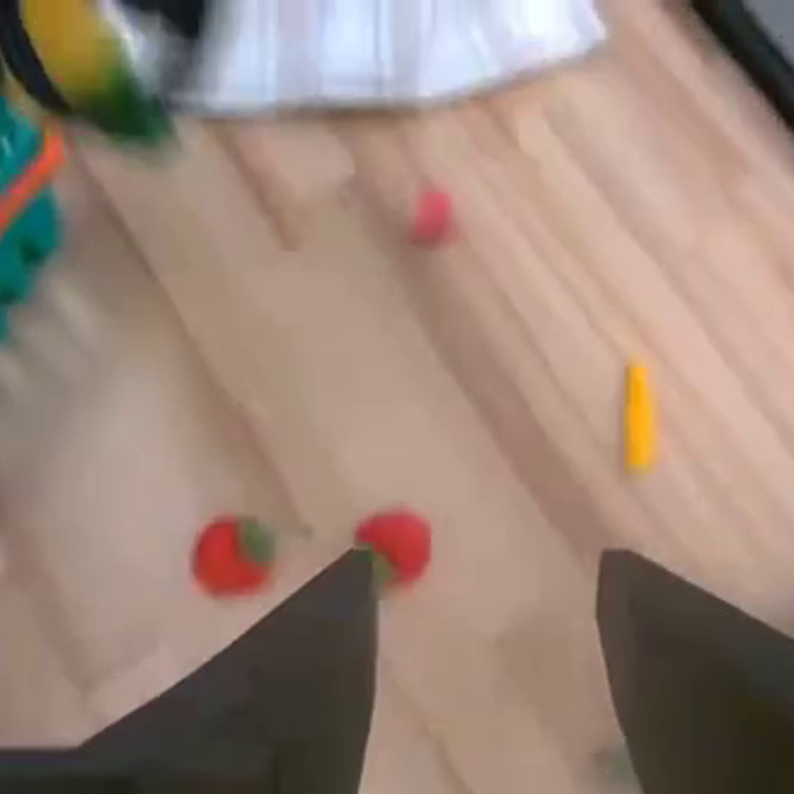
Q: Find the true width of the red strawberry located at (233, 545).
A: 0.038 m
